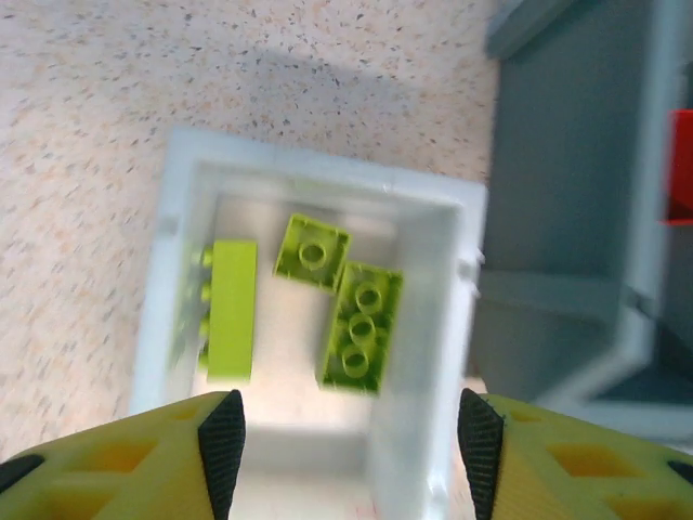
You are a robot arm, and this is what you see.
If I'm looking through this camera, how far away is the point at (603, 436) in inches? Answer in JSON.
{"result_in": 2.7}

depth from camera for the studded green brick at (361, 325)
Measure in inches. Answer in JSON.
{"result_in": 8.4}

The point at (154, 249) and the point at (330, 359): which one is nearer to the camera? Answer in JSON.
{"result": "point at (154, 249)"}

